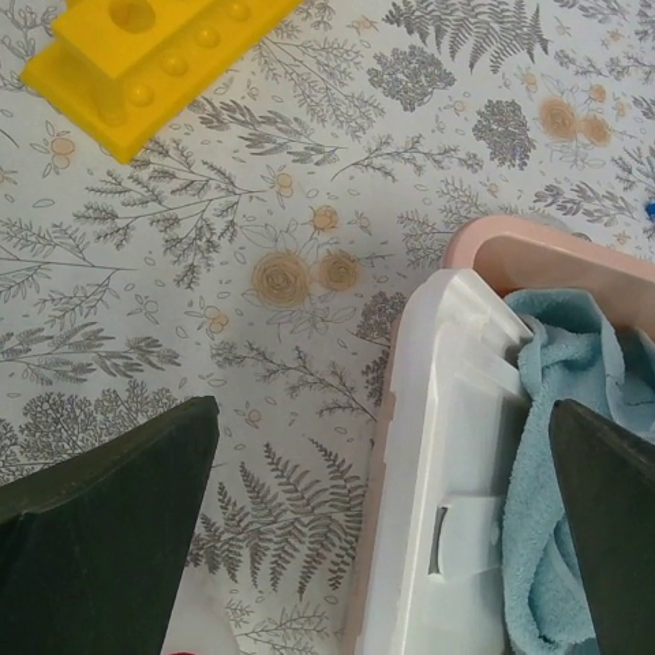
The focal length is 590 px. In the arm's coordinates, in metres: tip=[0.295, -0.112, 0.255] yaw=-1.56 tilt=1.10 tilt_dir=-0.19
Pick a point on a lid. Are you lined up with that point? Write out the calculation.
Lid: pixel (435, 474)
Where the gripper would land if lowered straight down: (248, 429)
Gap right in the picture: about 0.045 m
Gap up in the picture: about -0.019 m
Picture right, in the arm's axes = (cos(yaw), sin(yaw)) = (cos(-1.56), sin(-1.56)) = (0.011, -1.000)
Picture up, in the arm's axes = (-sin(yaw), cos(yaw)) = (1.000, 0.011)
Move = gap right * picture right + gap up * picture up = 0.045 * (0.011, -1.000) + (-0.019) * (1.000, 0.011) = (-0.019, -0.045) m
Goal = tip + move = (0.295, -0.112) + (-0.019, -0.045) = (0.276, -0.157) m
Length of the move = sqrt((-0.019)^2 + (-0.045)^2) = 0.049 m
Lined up (within 0.02 m)? 0.049 >= 0.02, so no
